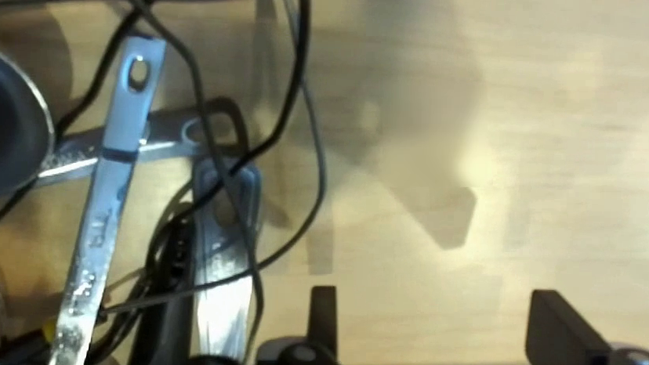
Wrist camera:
In this image, the depth of the measuring spoon at pixel (96, 251) is roughly 0.157 m.
In this image, the depth of point (270, 182) is roughly 0.174 m.
The z-distance from the camera to point (585, 309) is 0.139 m.
